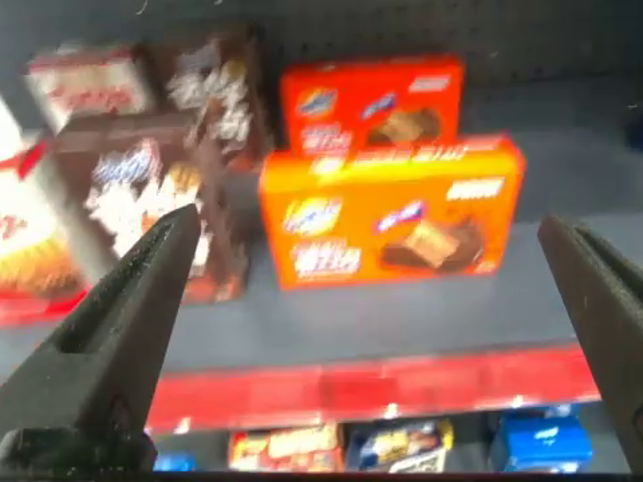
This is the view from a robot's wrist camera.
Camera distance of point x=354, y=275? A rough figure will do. 35 centimetres.
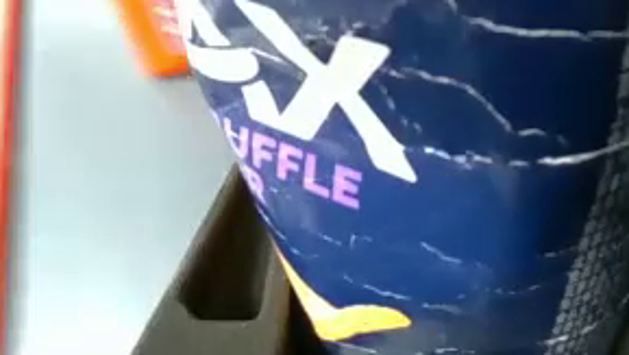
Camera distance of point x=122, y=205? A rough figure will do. 32 centimetres.
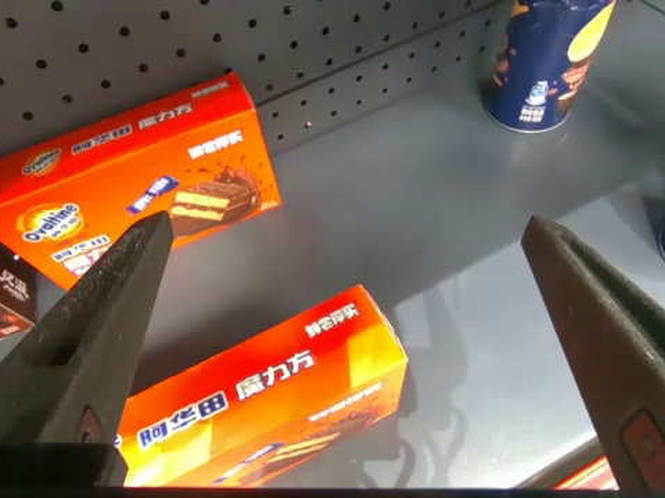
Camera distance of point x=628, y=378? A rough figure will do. 8 centimetres.
